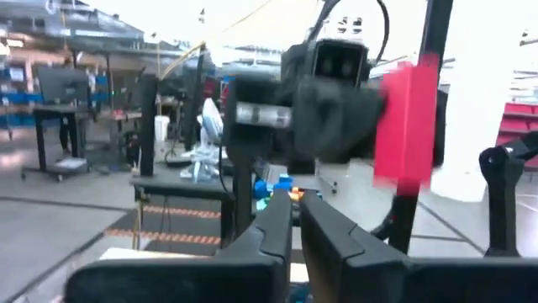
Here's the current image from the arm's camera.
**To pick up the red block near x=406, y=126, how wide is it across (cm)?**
2.5

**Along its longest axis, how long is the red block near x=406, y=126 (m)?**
0.055

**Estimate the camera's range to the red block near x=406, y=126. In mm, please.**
125

